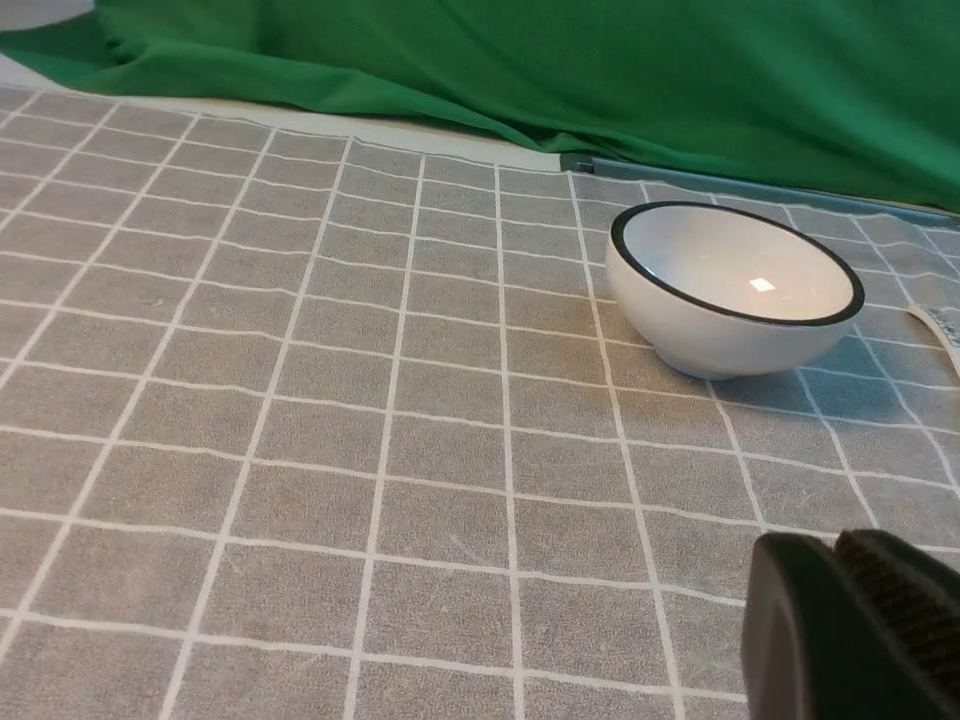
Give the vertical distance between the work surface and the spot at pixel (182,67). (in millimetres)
20 mm
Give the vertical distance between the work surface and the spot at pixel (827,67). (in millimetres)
80 mm
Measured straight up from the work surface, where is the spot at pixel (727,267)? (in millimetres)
31 mm
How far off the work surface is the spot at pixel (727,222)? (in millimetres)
48 mm
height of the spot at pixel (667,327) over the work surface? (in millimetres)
34 mm
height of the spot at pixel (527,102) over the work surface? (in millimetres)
25 mm
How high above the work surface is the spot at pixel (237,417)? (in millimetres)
0 mm
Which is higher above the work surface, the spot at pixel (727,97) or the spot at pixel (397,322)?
The spot at pixel (727,97)
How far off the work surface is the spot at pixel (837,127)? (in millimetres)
44 mm
